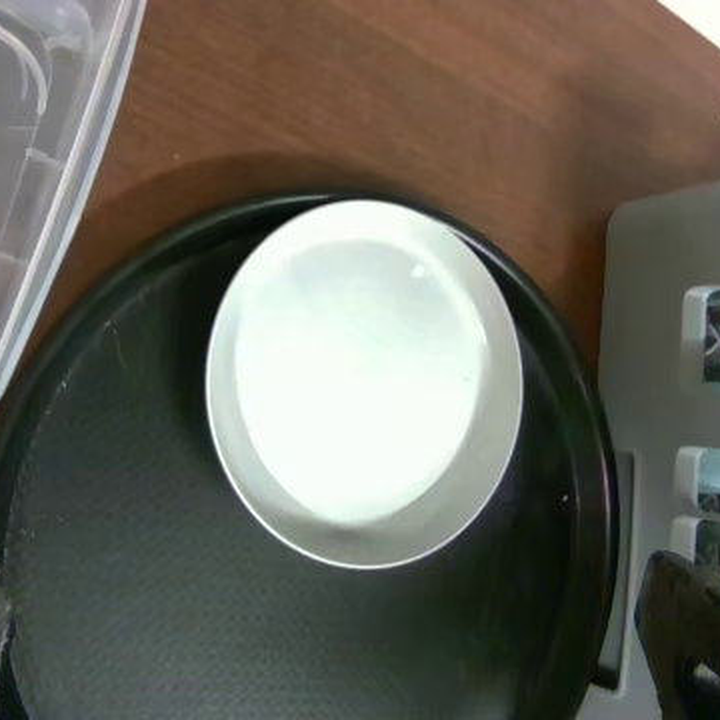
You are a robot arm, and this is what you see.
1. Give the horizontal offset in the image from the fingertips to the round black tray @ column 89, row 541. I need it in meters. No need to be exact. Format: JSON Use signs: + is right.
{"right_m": -0.11}
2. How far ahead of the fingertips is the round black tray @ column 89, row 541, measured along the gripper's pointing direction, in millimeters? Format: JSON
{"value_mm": 149}
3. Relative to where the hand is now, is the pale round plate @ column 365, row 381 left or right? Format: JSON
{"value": "right"}
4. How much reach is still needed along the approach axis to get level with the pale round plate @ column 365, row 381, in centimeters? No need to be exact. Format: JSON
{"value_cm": 24}
